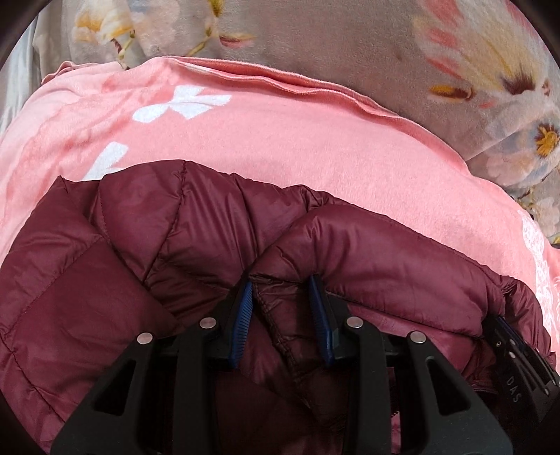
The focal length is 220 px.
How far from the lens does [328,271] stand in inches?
4.22

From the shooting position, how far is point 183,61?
0.21 meters

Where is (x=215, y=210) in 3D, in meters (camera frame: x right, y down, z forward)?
(-0.034, -0.009, 0.111)

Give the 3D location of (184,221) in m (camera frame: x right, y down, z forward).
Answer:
(-0.049, -0.003, 0.105)

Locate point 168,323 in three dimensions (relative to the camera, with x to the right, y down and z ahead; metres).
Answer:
(-0.050, 0.044, 0.082)

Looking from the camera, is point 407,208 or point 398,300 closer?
point 398,300

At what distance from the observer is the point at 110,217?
96 mm

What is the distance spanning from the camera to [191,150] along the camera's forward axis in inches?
6.26

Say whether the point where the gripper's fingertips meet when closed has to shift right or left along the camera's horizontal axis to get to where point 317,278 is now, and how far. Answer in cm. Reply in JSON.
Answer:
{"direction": "right", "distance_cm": 1.9}

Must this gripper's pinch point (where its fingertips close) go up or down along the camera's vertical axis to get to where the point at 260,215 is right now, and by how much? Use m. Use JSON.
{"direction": "up", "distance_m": 0.041}

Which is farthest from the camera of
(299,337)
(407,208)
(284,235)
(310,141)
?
(310,141)

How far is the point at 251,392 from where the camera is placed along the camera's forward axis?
7.0cm

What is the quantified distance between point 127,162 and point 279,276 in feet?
0.53

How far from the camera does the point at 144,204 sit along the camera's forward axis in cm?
10.0

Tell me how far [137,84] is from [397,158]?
0.34 m

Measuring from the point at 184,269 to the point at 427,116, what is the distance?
28.4 centimetres

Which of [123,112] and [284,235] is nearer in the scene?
[284,235]

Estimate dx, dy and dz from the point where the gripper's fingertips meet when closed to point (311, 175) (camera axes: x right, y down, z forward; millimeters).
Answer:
(23, -72, 21)

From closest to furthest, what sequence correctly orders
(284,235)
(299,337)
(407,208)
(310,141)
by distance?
1. (299,337)
2. (284,235)
3. (407,208)
4. (310,141)

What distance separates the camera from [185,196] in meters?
0.11

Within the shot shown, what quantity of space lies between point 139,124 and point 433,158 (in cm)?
32.2

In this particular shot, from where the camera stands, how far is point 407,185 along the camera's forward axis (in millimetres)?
156

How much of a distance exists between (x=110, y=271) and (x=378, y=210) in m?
0.17

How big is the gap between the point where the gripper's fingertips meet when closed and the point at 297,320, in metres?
0.04

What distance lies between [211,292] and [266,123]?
0.16m

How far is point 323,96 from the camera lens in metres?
0.21

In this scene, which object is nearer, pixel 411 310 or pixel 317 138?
pixel 411 310
